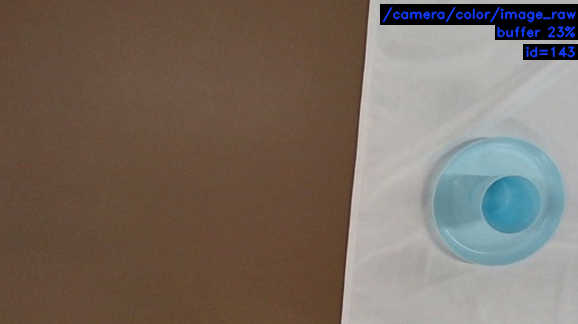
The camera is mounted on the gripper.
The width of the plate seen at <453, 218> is 19 cm.
